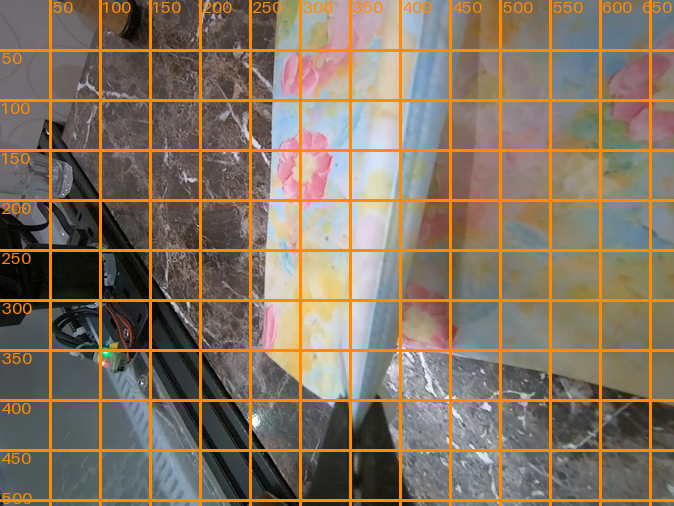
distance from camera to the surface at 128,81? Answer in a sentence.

Measured from the camera, the surface at 128,81 is 36.8 cm away.

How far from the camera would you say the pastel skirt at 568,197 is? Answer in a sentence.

In this image, the depth of the pastel skirt at 568,197 is roughly 12.8 cm.

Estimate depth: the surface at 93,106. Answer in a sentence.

The surface at 93,106 has a depth from the camera of 41.3 cm.

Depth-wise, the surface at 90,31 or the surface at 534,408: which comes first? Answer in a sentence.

When the surface at 90,31 and the surface at 534,408 are compared by distance to the camera, the closer is the surface at 534,408.

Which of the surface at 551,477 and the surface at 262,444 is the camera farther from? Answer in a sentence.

Given the surface at 551,477 and the surface at 262,444, the farther one from the lens is the surface at 262,444.

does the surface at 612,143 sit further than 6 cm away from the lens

yep

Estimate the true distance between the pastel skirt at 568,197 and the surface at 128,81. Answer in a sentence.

The Euclidean distance from the pastel skirt at 568,197 to the surface at 128,81 measures 47.1 cm.

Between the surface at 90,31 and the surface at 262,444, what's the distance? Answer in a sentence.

The actual distance between the surface at 90,31 and the surface at 262,444 is close to 59.7 cm.

